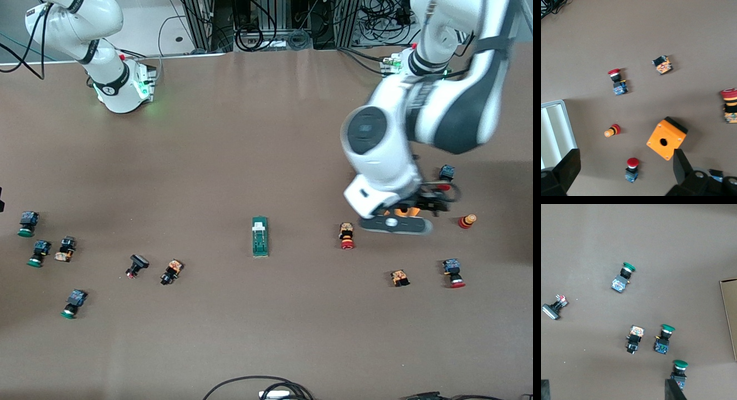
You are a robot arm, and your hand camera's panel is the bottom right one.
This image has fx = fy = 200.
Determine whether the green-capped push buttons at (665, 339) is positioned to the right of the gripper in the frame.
yes

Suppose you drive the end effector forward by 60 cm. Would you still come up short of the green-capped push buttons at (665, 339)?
no

